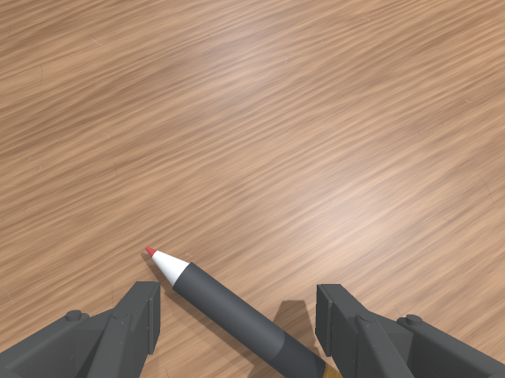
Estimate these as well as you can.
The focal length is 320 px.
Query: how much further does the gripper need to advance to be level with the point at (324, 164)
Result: Roughly 0.052 m ahead of the tips.
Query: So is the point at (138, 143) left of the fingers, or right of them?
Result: Left, no doubt.
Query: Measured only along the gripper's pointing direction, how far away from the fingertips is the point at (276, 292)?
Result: Close to 0.022 m.
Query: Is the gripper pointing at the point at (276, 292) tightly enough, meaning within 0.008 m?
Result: no
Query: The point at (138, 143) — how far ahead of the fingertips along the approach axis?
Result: Around 0.058 m to go.
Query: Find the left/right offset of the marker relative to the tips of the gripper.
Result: Just about 0.002 m right.
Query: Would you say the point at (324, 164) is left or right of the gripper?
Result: My answer: right.
